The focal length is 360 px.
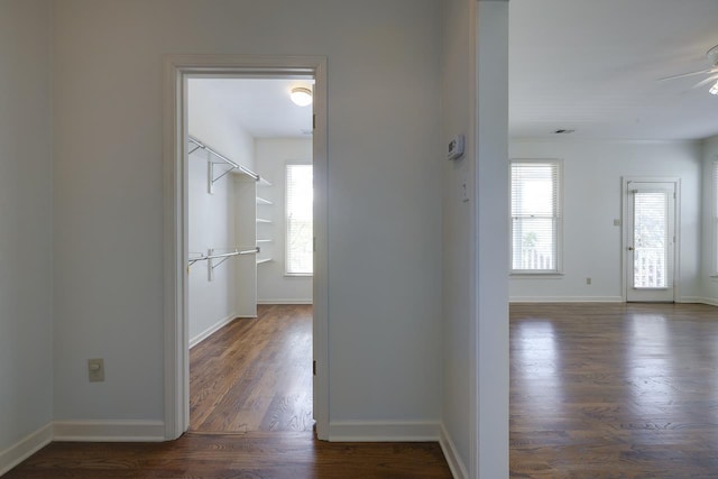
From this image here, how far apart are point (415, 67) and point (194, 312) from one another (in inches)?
120

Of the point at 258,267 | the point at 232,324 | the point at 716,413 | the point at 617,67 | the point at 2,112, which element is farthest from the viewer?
the point at 258,267

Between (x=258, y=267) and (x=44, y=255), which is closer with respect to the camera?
(x=44, y=255)

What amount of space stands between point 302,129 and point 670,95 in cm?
444

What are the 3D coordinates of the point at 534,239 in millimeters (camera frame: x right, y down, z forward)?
(2874, 0, 5918)

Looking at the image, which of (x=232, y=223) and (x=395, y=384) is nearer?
(x=395, y=384)

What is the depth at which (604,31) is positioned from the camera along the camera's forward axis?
2.79m

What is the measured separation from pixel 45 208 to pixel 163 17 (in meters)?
1.19

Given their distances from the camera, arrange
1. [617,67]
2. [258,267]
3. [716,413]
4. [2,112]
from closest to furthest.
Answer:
[2,112], [716,413], [617,67], [258,267]

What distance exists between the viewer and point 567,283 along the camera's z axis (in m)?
5.94

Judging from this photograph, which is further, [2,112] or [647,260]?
[647,260]

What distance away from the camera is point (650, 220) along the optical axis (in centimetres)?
596

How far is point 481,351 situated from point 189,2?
2.27 meters

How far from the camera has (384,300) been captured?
1981 mm

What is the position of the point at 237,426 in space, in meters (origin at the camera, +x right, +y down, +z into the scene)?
(-0.70, 1.07, 2.07)

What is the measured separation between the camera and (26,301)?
181 cm

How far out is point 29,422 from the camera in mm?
1825

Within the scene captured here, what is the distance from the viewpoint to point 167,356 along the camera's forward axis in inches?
76.3

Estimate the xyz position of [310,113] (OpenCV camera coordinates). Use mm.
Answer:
(-608, -1565, 4504)

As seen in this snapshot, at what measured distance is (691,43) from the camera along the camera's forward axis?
9.73ft

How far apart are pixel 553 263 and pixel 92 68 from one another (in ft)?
20.5

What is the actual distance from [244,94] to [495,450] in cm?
379

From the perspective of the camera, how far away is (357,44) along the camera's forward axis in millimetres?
1966
